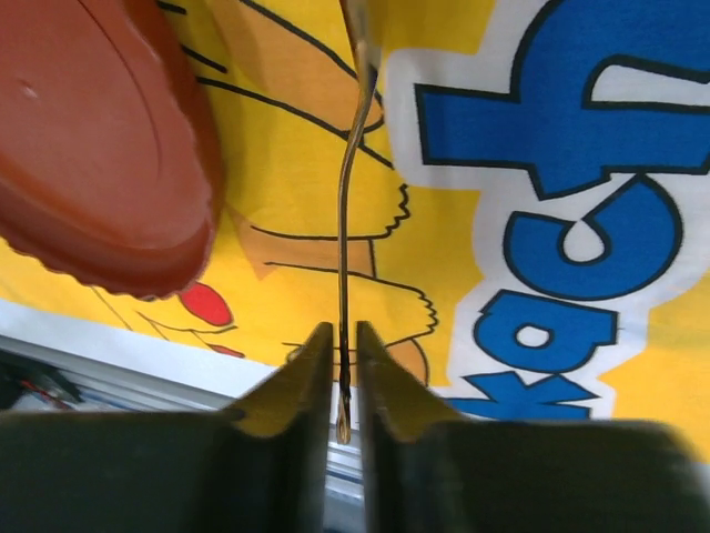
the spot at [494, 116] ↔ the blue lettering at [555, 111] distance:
1.3 centimetres
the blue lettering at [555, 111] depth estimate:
9.8 centimetres
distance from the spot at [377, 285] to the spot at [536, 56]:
9.4 centimetres
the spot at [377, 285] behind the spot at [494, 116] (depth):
6.0 centimetres
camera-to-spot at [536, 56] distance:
9.1 centimetres
